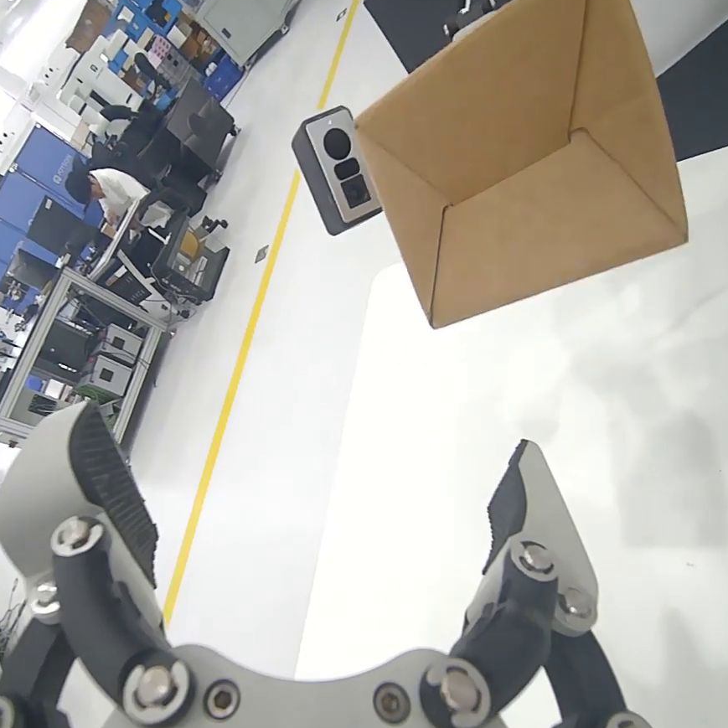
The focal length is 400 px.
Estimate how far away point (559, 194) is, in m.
0.124
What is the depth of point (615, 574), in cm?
39.1
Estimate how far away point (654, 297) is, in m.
0.449
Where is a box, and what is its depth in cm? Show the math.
Pixel: (523, 166)
Opposite edges: (377, 191), (658, 94)
Span in pixels = sqrt((658 - 377)^2 + (191 - 94)^2) = 297 px
True span ≈ 8.7 cm
Distance = focal length * true span / span in pixels = 400 * 8.7 / 297 = 11.7 cm
